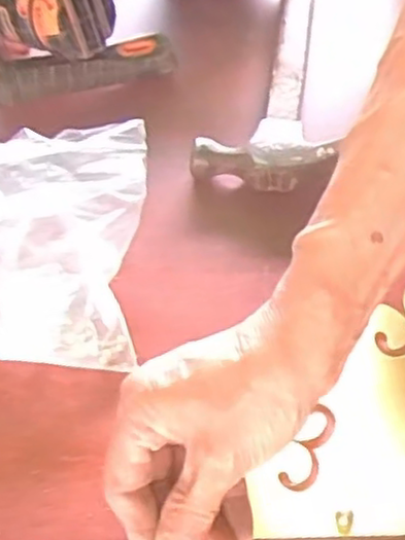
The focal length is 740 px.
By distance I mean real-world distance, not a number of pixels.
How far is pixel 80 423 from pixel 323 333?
155 millimetres

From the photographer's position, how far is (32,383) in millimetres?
398

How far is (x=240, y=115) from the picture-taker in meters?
0.53

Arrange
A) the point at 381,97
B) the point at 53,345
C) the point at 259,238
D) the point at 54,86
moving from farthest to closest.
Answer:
the point at 54,86, the point at 259,238, the point at 53,345, the point at 381,97

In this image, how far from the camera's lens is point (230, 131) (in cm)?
52.1

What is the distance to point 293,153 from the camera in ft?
1.49

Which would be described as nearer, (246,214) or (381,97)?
(381,97)

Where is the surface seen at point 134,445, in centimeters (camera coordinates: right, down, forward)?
(-2.9, 7.5, 31.3)

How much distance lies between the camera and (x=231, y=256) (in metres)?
0.44

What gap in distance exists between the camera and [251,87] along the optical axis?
543mm

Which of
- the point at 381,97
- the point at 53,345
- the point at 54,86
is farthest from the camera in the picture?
the point at 54,86

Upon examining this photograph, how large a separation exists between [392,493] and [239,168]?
216mm

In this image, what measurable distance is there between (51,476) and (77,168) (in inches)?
6.31

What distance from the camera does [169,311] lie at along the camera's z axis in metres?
0.42

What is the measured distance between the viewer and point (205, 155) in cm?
46.4

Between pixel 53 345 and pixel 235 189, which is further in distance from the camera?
pixel 235 189

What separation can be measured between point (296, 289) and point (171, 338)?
5.43 inches

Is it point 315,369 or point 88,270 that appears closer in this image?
point 315,369

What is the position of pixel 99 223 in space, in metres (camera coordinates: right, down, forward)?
(-0.054, -0.024, 0.396)

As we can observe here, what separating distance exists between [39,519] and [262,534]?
0.11 metres

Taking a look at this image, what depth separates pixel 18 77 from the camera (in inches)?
19.46

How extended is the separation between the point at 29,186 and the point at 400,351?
0.22m

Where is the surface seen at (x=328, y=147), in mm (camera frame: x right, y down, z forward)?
(76, -74, 453)
